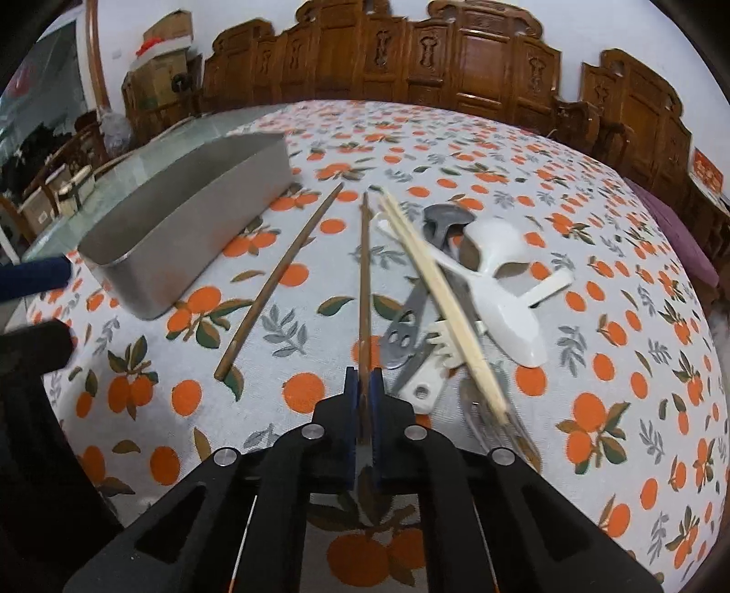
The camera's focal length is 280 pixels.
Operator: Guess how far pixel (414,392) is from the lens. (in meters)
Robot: 0.124 meters
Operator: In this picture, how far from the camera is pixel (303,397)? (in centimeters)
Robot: 12.8 centimeters
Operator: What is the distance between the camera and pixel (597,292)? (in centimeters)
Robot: 16.6 centimeters
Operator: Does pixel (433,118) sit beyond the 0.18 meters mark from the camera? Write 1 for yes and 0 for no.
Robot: 1
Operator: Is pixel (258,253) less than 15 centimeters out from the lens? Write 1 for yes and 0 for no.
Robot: 0
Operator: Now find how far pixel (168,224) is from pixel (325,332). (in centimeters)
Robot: 12.3 centimeters
